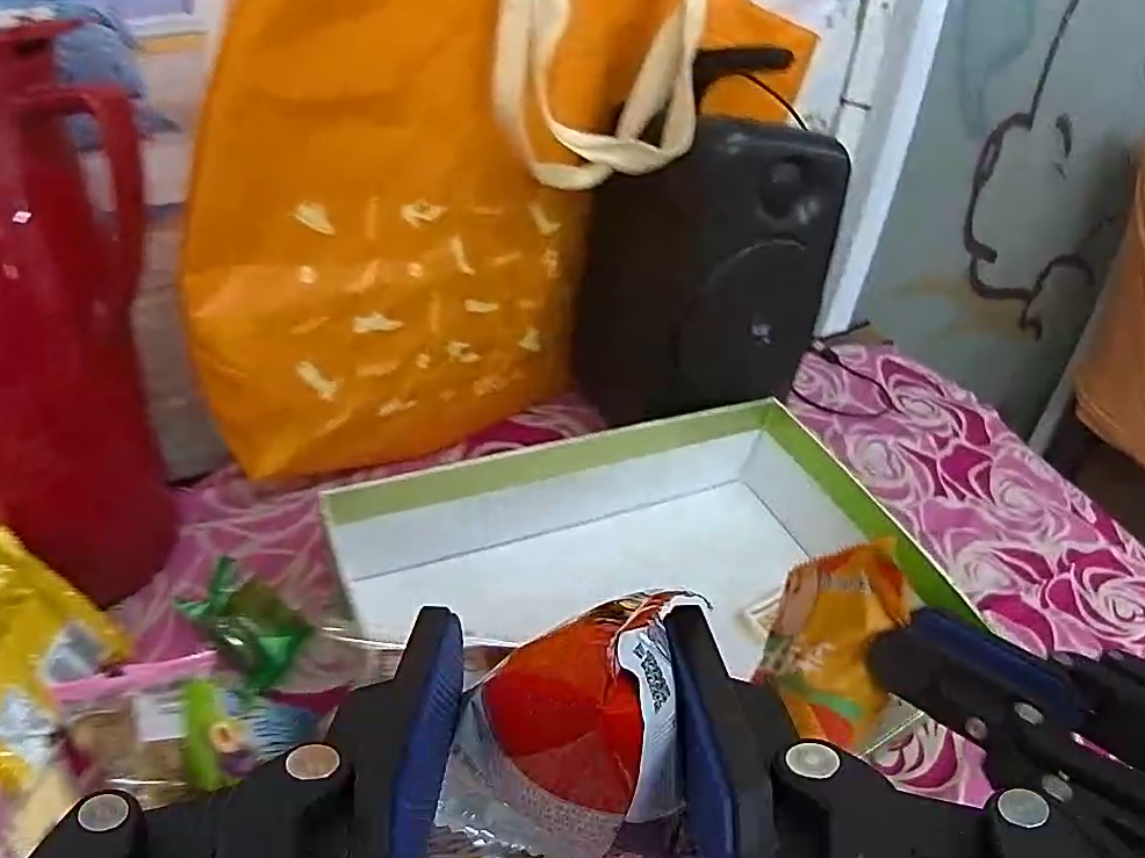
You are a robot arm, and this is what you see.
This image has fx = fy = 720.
**Question:** To line the black speaker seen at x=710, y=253 up horizontally with the red thermos jug in the image, which way should it slide, left or right? Format: JSON
**Answer:** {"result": "left"}

**Question:** Looking at this photo, which side of the black speaker holds the red thermos jug, left or right? Format: JSON
**Answer:** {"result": "left"}

